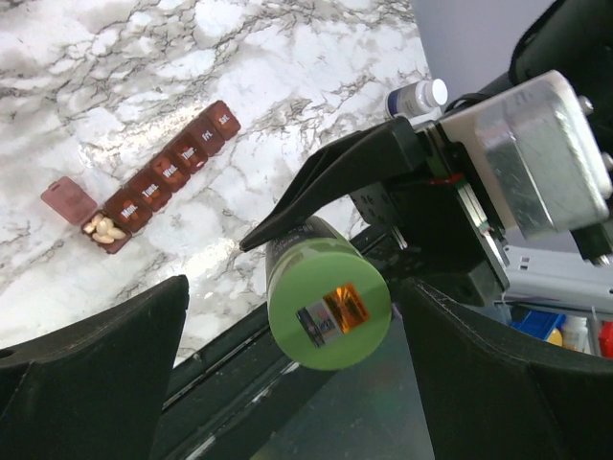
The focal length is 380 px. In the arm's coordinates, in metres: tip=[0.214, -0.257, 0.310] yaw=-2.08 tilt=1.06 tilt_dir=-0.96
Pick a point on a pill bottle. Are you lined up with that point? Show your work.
Pill bottle: at (329, 297)
Where the gripper would land if it went straight down: (293, 281)
Gap right in the image ≈ 0.010 m
Gap up in the image ≈ -0.006 m
Image right, in the arm's axes = (cos(yaw), sin(yaw)) = (cos(-2.08), sin(-2.08)) = (-0.487, -0.873)
Image up, in the arm's axes = (-sin(yaw), cos(yaw)) = (0.873, -0.487)
Move = gap right * image right + gap up * image up = 0.010 * (-0.487, -0.873) + (-0.006) * (0.873, -0.487) = (-0.010, -0.006) m
Goal = tip + move = (0.214, -0.257) + (-0.010, -0.006) = (0.204, -0.263) m
Length of the move = sqrt((-0.010)^2 + (-0.006)^2) = 0.012 m
Lined up (within 0.02 m)? 0.012 < 0.02, so yes
